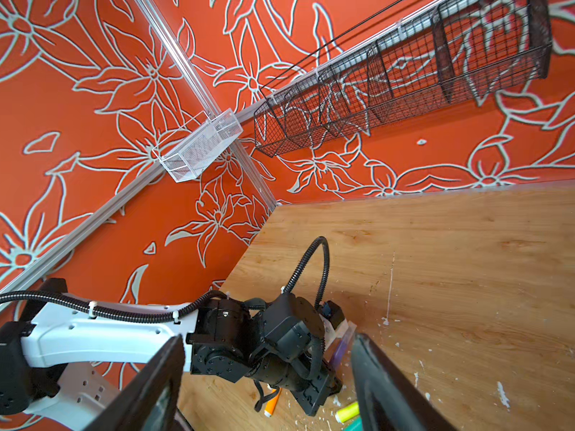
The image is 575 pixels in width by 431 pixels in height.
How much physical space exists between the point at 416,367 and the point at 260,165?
787 mm

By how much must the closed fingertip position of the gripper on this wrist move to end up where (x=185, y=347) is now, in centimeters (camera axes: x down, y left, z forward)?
(9.8, 11.2, 18.5)

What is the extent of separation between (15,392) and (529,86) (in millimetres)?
887

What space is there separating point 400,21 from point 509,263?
1.567 ft

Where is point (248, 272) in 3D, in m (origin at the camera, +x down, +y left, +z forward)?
(0.184, 0.140, 0.832)

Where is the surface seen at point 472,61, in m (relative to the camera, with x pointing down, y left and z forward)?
(-0.282, -0.357, 0.495)

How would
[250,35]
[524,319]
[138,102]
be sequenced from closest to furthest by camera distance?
[524,319] < [250,35] < [138,102]

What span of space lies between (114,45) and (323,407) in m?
0.996

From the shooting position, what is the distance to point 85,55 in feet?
1.984

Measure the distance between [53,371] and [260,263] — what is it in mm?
582

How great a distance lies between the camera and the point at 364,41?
0.543m

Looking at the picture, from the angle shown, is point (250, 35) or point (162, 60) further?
point (162, 60)

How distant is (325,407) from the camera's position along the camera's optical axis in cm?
44.3

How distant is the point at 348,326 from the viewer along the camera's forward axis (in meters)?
0.433

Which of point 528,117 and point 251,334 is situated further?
point 528,117

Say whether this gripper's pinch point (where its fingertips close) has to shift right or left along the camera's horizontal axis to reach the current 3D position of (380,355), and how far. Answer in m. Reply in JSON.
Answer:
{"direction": "right", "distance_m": 0.039}

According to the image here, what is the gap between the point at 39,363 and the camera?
0.832ft

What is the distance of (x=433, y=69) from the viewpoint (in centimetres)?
52.4

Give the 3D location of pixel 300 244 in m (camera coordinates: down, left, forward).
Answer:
(0.087, -0.037, 0.807)

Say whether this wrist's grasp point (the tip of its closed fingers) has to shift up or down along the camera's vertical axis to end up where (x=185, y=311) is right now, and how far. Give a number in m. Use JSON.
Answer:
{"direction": "down", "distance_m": 0.067}

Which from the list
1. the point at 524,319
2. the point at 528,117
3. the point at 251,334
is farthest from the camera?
the point at 528,117

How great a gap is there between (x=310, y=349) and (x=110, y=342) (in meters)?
0.252

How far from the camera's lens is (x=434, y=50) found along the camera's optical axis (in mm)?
500

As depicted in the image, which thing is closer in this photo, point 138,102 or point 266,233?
point 138,102

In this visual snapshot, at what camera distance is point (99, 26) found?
24.74 inches

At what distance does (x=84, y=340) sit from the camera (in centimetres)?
25.8

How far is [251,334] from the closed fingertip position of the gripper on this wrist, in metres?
0.261
